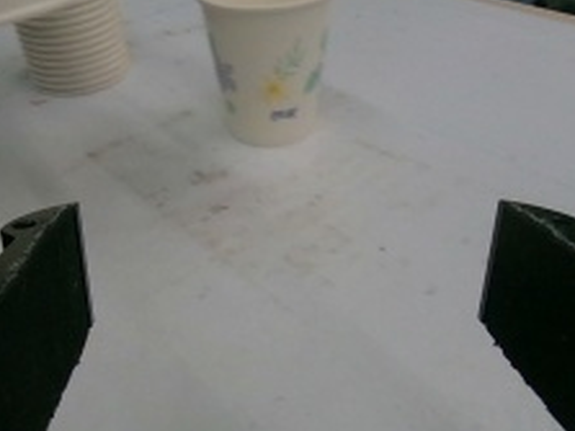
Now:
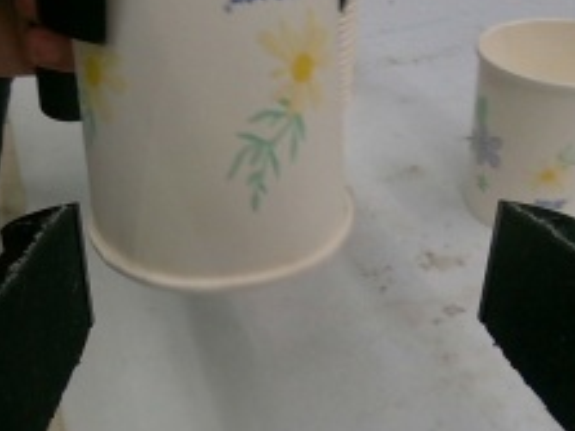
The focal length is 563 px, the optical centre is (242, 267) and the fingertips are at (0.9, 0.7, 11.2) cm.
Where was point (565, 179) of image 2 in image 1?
[288, 89]
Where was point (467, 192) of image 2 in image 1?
[226, 119]
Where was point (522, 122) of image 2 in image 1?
[242, 47]
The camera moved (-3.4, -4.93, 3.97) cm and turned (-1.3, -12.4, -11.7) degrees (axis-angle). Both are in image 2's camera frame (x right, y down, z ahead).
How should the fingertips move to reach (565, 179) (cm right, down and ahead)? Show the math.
Same point in image 1: (288, 89)
Lens distortion: small
Without the rotation = (288, 89) rotated by (1.3, 12.4, 11.7) degrees = (454, 92)
Disparity in x = 454 - 565 = -111 px
Pixels from centre = 454 - 242 = 212 px
Depth = (focal length * move right - pixels from centre * move ahead) / disparity = (563 * (-3.4) - 212 * 3.97) / (-111) = (-1914.2 - 841.64) / (-111) = -2755.84 / (-111) = 24.8 cm
Right of the camera: about 14.4 cm
Down from the camera: about -3.9 cm
From the fingertips = (right, down, depth) - fingertips = (14.4, -3.9, 24.8) - (0.9, 0.7, 11.2) = (13.5, -4.6, 13.6) cm
Is that point where the fingertips would close? no
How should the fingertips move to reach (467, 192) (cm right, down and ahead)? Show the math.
Same point in image 1: (226, 119)
Lens distortion: small
Without the rotation = (226, 119) rotated by (1.3, 12.4, 11.7) degrees = (382, 114)
Disparity in x = 382 - 467 = -85 px
Pixels from centre = 382 - 242 = 140 px
Depth = (focal length * move right - pixels from centre * move ahead) / disparity = (563 * (-3.4) - 140 * 3.97) / (-85) = (-1914.2 - 555.8) / (-85) = -2470 / (-85) = 29.1 cm
Right of the camera = (x - centre x) * depth / focal length = (467 - 242) * 29.1 / 563 = 11.6 cm
Down from the camera = (y - centre y) * depth / focal length = (192 - 267) * 29.1 / 563 = -3.9 cm
From the fingertips = (right, down, depth) - fingertips = (11.6, -3.9, 29.1) - (0.9, 0.7, 11.2) = (10.7, -4.6, 17.9) cm
Is that point where the fingertips would close? no
